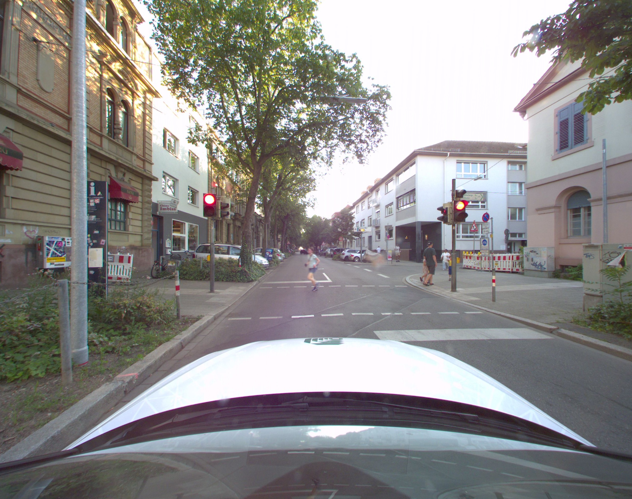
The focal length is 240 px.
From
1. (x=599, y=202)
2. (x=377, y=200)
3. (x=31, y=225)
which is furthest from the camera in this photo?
(x=377, y=200)

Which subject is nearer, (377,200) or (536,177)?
(536,177)

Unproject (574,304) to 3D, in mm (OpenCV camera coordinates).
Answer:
(6274, 1382, 5842)

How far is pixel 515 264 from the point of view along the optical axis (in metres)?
13.1

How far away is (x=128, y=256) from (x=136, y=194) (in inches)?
182

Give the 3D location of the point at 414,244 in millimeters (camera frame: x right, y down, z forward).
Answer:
(11319, -384, 28557)

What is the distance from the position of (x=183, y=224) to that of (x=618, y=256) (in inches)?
809

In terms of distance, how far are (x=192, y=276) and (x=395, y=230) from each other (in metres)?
23.7

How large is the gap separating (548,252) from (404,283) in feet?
22.4

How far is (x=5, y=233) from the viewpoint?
6738 mm

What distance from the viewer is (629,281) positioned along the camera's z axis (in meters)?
4.18

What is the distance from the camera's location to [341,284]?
958 centimetres

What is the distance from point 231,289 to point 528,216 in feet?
47.8

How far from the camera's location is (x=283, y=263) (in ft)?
78.4

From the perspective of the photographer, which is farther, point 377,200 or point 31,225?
point 377,200

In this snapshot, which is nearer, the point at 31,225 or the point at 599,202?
the point at 31,225

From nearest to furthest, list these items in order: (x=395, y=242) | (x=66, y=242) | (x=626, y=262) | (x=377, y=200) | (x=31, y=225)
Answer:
(x=626, y=262) → (x=31, y=225) → (x=66, y=242) → (x=395, y=242) → (x=377, y=200)

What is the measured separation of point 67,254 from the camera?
8.32 m

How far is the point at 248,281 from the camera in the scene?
10.2 metres

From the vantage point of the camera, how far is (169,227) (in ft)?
50.5

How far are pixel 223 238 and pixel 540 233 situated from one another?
83.3 feet

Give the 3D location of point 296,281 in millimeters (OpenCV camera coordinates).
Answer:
(-1100, 1483, 10774)

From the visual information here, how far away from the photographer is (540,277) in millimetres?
10815
